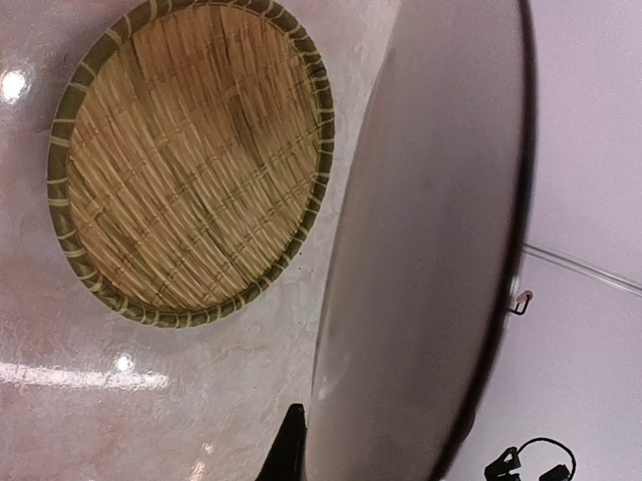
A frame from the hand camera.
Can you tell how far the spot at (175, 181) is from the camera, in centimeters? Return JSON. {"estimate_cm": 16.0}
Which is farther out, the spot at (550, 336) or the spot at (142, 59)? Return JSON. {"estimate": "spot at (550, 336)"}
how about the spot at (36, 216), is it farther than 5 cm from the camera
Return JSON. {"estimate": true}
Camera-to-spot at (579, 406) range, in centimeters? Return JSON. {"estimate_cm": 70.2}
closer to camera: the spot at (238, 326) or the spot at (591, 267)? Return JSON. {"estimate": "spot at (238, 326)"}
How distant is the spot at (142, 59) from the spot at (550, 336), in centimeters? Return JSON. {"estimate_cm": 102.6}
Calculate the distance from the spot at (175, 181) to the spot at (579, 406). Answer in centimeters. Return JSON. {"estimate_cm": 104.6}
